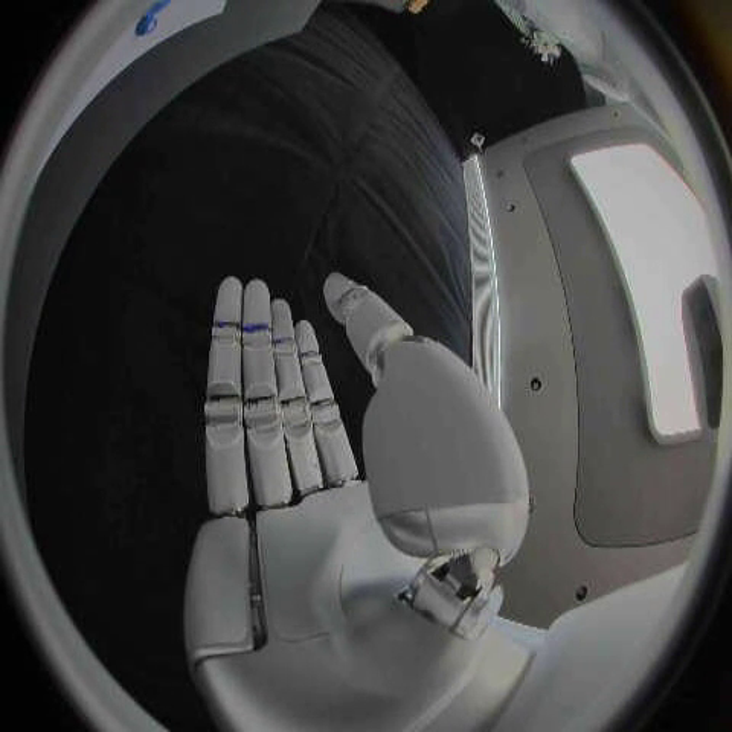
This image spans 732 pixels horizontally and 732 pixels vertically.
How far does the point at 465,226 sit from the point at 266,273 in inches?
66.00

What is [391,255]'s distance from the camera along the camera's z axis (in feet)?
2.778

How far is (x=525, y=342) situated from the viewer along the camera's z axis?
1.138 meters

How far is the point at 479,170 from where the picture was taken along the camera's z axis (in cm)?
171.0

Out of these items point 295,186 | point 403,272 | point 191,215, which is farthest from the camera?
point 403,272

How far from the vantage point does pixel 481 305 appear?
1325 millimetres

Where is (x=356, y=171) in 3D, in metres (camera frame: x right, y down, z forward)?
(-0.017, -0.678, 0.748)

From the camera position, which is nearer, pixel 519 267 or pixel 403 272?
pixel 403 272

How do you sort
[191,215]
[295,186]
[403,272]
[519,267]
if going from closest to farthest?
[191,215] → [295,186] → [403,272] → [519,267]

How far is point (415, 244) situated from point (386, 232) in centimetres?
20.9

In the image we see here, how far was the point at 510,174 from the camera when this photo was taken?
1.402m

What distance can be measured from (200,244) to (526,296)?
1.792 metres

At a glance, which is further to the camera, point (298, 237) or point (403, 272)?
point (403, 272)

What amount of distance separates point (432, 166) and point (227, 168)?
4.694 ft

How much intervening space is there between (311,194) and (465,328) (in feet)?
3.596

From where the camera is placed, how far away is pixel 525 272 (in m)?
1.210

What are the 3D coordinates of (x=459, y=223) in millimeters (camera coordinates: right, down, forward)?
(795, -914, 1390)

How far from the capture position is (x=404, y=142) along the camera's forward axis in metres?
1.025

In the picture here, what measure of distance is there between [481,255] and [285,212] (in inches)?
60.51

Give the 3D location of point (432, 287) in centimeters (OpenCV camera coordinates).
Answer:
(38.1, -33.4, 102.5)

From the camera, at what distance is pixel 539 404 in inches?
39.08

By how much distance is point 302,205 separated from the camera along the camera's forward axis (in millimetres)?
594

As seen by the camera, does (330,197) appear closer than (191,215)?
No
